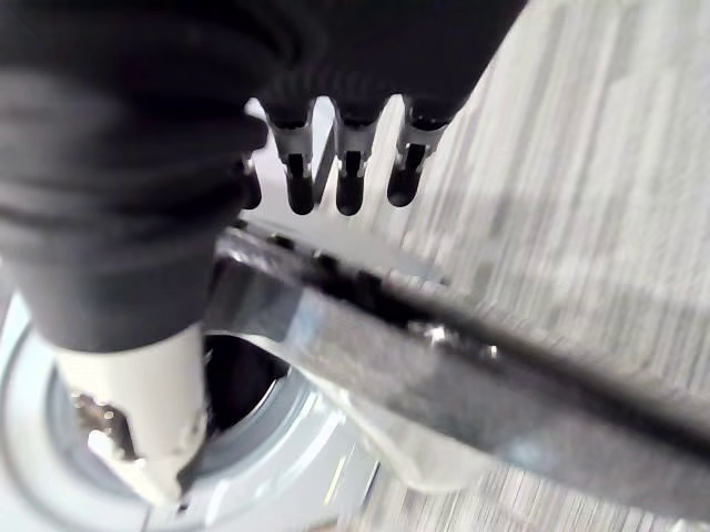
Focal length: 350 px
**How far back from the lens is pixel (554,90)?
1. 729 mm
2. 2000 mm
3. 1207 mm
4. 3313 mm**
1

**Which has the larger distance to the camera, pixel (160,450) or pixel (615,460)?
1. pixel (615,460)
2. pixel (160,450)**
1

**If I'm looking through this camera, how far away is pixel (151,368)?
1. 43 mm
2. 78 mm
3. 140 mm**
2

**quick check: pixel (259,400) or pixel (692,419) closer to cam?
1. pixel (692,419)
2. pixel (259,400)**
1

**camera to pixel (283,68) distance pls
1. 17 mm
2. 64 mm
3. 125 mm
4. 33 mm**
2

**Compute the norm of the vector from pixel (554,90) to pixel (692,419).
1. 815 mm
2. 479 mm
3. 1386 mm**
1

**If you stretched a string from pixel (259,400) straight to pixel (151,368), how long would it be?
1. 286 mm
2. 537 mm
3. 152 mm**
2

